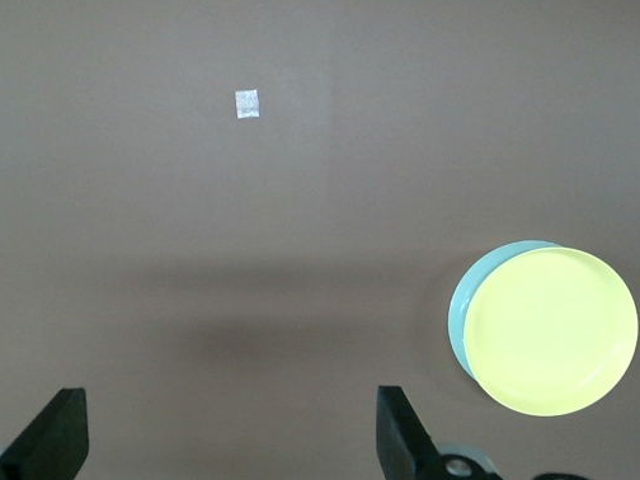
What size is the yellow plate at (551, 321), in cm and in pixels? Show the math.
Real span ≈ 17.9 cm
Opposite edges: (464, 331), (636, 331)
Span in the image = 636 - 464 = 172 px
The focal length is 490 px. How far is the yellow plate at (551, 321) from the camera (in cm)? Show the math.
Distance = focal length * real span / span in the image = 490 * 17.9 / 172 = 51.0 cm
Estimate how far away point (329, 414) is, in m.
0.57
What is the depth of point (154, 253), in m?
0.56
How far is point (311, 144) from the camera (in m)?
0.54
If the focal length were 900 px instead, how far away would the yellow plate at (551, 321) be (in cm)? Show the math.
Distance = focal length * real span / span in the image = 900 * 17.9 / 172 = 93.7 cm
